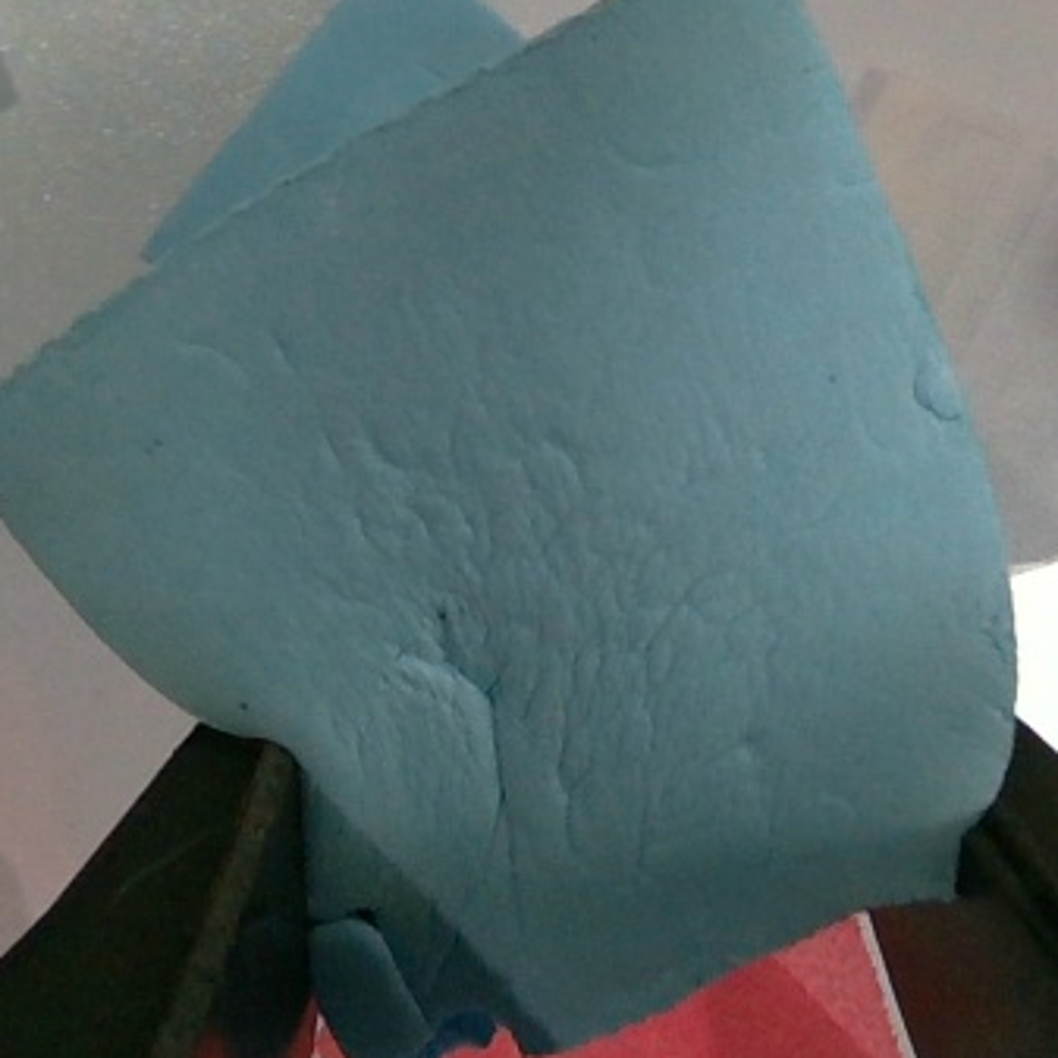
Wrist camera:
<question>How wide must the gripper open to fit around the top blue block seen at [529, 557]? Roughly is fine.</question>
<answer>about 5 centimetres</answer>
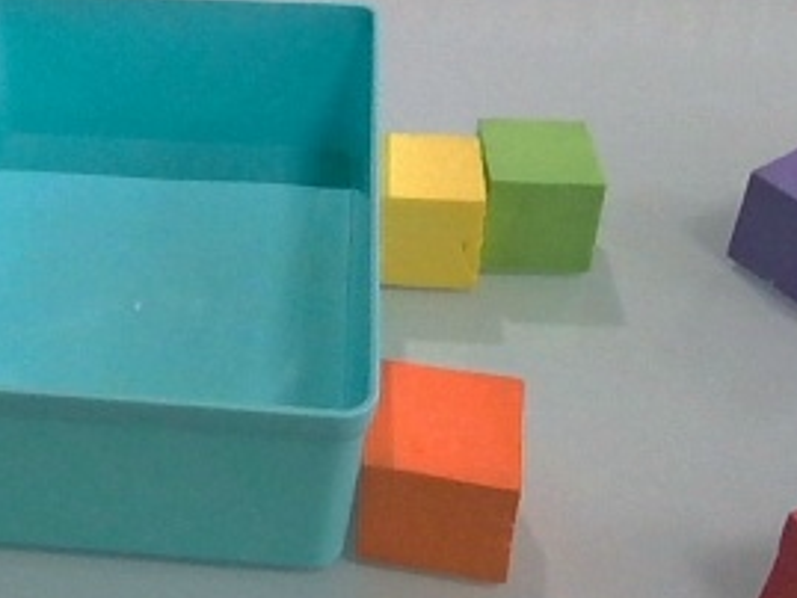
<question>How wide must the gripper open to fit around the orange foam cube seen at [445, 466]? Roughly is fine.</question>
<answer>about 6 centimetres</answer>
